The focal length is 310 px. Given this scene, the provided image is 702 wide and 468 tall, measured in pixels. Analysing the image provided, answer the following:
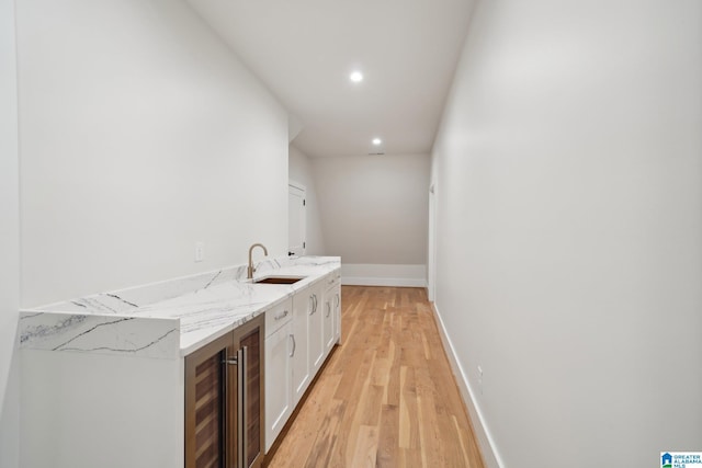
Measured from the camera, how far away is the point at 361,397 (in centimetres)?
232

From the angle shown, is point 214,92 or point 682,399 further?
point 214,92

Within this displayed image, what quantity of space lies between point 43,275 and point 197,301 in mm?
660

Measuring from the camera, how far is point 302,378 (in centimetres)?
219

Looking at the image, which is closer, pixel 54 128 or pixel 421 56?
pixel 54 128

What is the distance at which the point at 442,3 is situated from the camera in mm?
2016

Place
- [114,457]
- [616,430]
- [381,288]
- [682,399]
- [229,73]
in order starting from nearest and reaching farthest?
[682,399] < [616,430] < [114,457] < [229,73] < [381,288]

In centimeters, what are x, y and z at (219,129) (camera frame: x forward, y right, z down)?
(234, -99, -79)

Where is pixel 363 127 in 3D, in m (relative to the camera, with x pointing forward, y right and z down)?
(4.44, 0.18, -1.53)

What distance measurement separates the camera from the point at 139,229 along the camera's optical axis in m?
1.66

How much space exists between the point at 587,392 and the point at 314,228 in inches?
229

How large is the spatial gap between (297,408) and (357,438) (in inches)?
20.3

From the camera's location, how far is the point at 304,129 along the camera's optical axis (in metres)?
4.52

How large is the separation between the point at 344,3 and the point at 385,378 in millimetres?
2815

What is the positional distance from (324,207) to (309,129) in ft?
7.85

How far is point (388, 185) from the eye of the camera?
6.30 metres

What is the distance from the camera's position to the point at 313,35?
2330mm

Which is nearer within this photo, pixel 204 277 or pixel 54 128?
pixel 54 128

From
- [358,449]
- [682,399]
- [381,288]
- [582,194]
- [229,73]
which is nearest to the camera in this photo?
[682,399]

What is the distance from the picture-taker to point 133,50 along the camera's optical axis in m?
1.62

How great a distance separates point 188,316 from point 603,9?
1.79 m

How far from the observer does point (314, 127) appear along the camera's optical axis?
4.41 meters

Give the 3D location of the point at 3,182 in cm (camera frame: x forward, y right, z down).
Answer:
(110, -124, -18)
